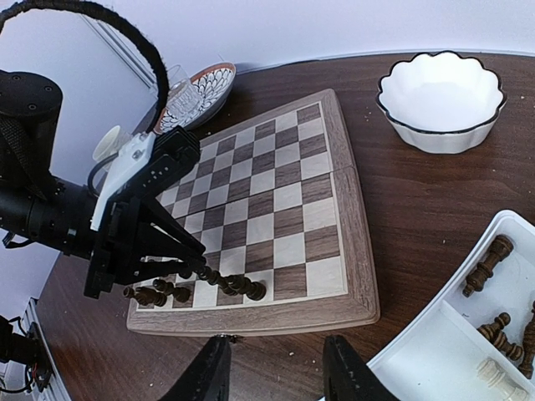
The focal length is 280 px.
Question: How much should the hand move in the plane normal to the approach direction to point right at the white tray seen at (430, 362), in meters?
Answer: It's 0.114 m right and 0.088 m down in the gripper's frame.

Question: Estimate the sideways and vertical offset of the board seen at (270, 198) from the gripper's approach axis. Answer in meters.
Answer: The alignment correction needed for the board seen at (270, 198) in the tool frame is 0.004 m left and 0.031 m down.

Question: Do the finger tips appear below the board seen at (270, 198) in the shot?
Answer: Yes.

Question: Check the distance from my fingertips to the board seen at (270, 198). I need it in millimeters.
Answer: Around 209 mm, I'd say.

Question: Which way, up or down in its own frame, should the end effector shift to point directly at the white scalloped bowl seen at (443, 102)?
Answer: It's up in the gripper's frame.

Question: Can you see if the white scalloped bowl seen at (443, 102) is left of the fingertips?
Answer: No.

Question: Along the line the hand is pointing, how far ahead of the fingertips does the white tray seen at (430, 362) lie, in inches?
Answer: I'd say 1.5 in.

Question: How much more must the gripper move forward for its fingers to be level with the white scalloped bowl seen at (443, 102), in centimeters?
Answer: 23.3 cm along the approach axis.

